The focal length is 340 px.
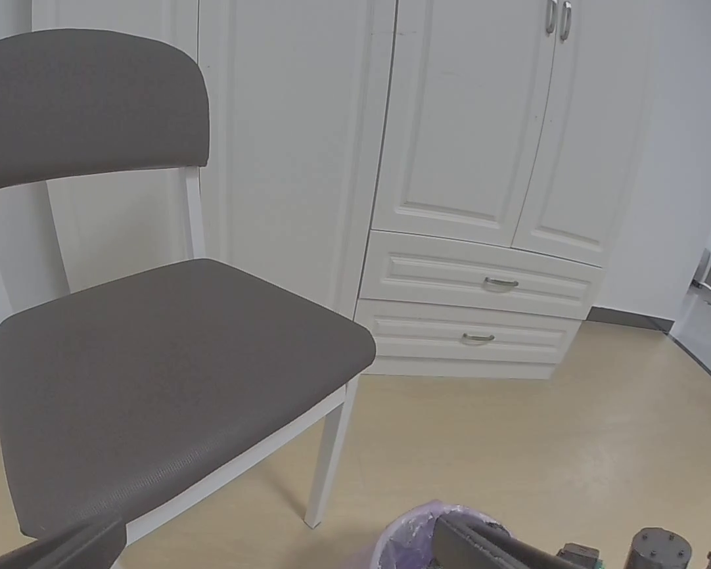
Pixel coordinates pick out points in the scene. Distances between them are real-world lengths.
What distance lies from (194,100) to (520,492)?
1.051 metres

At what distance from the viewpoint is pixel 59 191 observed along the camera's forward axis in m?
0.623

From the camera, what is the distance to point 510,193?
0.871 m

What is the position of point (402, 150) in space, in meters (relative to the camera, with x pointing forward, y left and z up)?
(0.780, -0.112, 0.304)

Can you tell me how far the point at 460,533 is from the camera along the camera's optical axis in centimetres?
7.6

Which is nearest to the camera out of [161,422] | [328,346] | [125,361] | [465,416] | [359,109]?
[161,422]

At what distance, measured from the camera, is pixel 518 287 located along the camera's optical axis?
3.227 feet

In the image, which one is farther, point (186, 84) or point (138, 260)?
point (138, 260)

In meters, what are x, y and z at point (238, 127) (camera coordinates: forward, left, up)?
(0.687, 0.233, 0.347)

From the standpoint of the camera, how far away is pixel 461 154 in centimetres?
80.9

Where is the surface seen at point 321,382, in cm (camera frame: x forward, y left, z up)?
(30.8, 3.0, -9.0)

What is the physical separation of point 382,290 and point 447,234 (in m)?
0.220

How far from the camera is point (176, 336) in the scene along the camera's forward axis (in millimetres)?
322

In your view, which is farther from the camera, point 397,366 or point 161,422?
point 397,366

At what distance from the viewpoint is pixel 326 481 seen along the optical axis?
49.3 centimetres

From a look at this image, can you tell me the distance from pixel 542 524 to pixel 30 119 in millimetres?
1172

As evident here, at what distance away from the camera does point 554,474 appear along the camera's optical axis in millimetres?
783

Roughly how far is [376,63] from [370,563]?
0.871 metres

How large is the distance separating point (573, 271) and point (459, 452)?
639 millimetres

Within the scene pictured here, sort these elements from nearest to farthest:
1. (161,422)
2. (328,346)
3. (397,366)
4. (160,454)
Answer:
(160,454) < (161,422) < (328,346) < (397,366)

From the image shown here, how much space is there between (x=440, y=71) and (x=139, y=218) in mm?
760

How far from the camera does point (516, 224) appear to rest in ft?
2.984

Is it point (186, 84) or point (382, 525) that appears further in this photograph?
point (382, 525)
